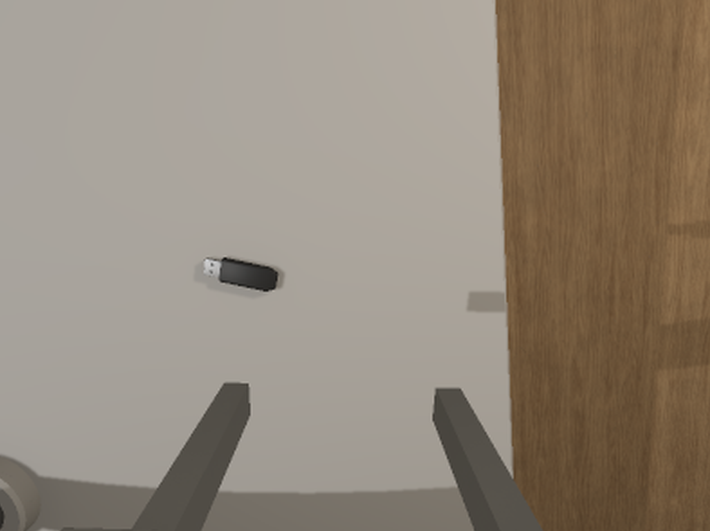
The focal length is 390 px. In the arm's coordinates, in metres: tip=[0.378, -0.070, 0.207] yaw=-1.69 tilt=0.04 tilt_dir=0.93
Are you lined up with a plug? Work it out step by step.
Plug: at (242, 274)
Spot straight below the gripper: (350, 303)
Gap right in the picture ≈ -0.077 m
Gap up in the picture ≈ 0.021 m
Picture right, in the arm's axes = (cos(yaw), sin(yaw)) = (cos(-1.69), sin(-1.69)) = (-0.119, -0.993)
Picture up, in the arm's axes = (-sin(yaw), cos(yaw)) = (0.993, -0.119)
Move = gap right * picture right + gap up * picture up = -0.077 * (-0.119, -0.993) + 0.021 * (0.993, -0.119) = (0.030, 0.074) m
Goal = tip + move = (0.378, -0.070) + (0.030, 0.074) = (0.408, 0.004) m
Length of the move = sqrt(0.030^2 + 0.074^2) = 0.080 m
Lined up (within 0.02 m)? 0.080 >= 0.02, so no
